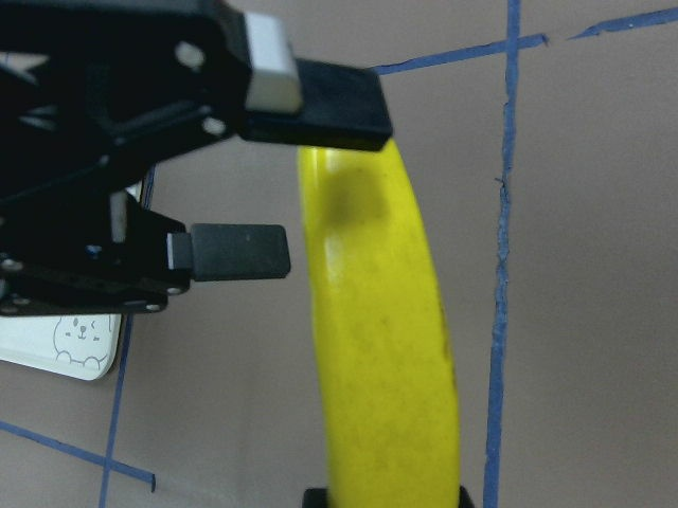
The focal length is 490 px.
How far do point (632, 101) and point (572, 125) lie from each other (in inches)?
1.56

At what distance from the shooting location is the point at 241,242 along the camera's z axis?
20.9 cm

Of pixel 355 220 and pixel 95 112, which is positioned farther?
pixel 355 220

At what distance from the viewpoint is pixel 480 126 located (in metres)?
0.39

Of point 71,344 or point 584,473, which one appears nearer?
point 584,473

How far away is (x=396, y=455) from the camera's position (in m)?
0.12

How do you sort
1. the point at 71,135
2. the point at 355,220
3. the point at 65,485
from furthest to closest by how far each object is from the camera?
the point at 65,485, the point at 355,220, the point at 71,135

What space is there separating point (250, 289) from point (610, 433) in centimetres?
31.3

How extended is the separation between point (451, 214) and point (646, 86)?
0.512ft

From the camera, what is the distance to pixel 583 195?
0.34m

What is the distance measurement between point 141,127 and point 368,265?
0.209ft

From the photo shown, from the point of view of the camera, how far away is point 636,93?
13.17 inches

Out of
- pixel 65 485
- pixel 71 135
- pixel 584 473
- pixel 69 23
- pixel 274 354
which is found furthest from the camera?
pixel 65 485

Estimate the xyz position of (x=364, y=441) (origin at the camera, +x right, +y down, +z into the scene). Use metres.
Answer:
(0.006, 0.047, 0.121)

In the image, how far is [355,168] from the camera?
5.43 inches

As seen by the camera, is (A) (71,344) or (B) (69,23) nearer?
(B) (69,23)

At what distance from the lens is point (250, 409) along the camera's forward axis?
0.45 metres

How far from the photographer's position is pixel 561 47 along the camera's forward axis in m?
0.36

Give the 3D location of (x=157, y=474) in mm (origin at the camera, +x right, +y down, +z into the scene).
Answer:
(-182, 222, 487)

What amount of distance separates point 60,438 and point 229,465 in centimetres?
25.5

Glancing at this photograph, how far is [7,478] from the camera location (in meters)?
0.60

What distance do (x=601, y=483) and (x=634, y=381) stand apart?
0.07 metres

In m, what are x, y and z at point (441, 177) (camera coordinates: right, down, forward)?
(0.081, -0.060, 0.394)
